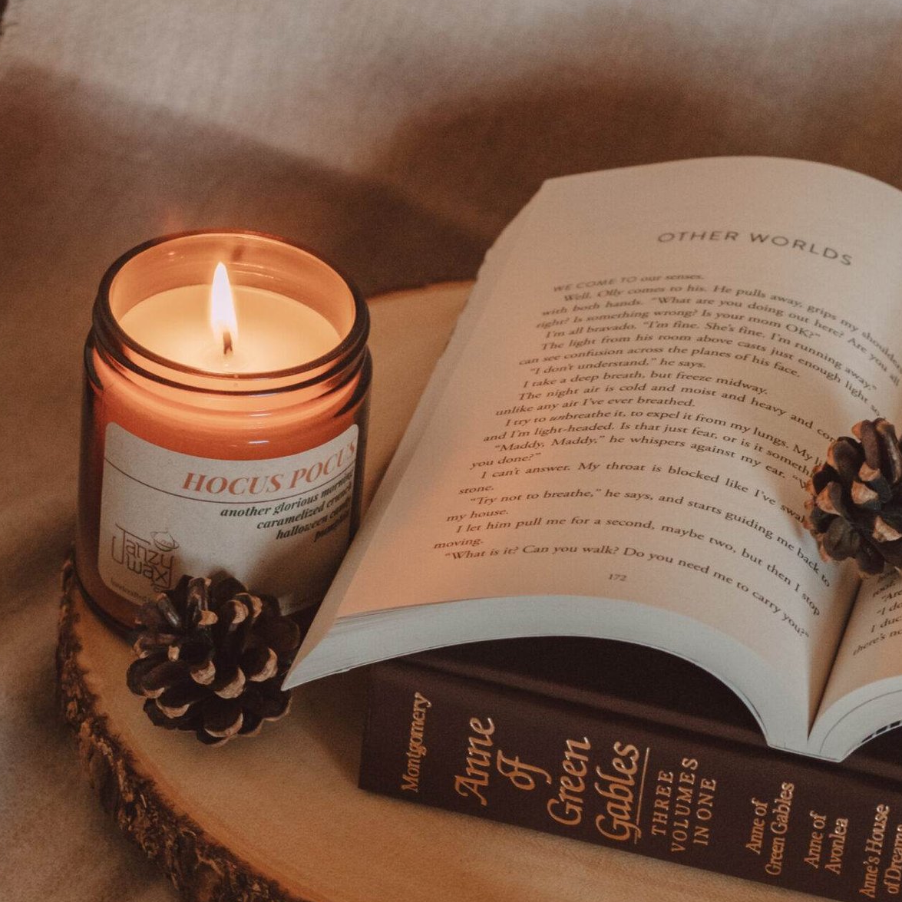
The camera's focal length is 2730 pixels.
<question>What would you say the width of the pine cone near candle seen at (213, 658) is, in cm? Just the number.</question>
<answer>4.5</answer>
<question>How wide do my fingers need to spread to hold the amber glass candle jar seen at (221, 420), in cm? Just the number.</question>
<answer>7.7</answer>
